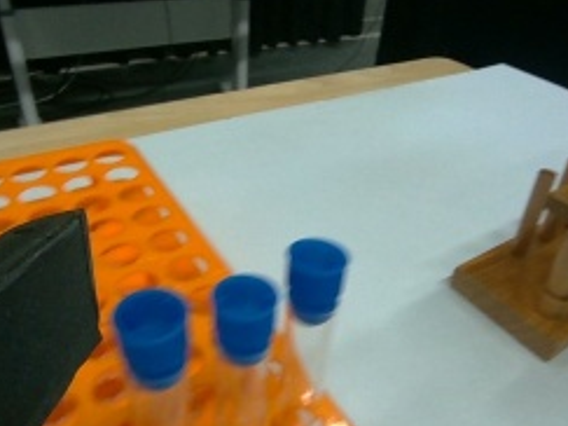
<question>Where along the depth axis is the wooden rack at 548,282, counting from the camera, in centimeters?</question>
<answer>The wooden rack at 548,282 sits about 26.4 centimeters away.</answer>
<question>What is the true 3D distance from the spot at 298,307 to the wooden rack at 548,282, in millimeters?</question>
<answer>Close to 187 millimeters.</answer>
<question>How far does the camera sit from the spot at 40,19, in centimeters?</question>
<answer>That's 153.5 centimeters.</answer>
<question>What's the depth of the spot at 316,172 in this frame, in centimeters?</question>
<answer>Approximately 39.8 centimeters.</answer>
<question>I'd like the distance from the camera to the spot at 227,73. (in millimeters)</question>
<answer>Its depth is about 2210 millimeters.</answer>
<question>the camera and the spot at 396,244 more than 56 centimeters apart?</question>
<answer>No.</answer>
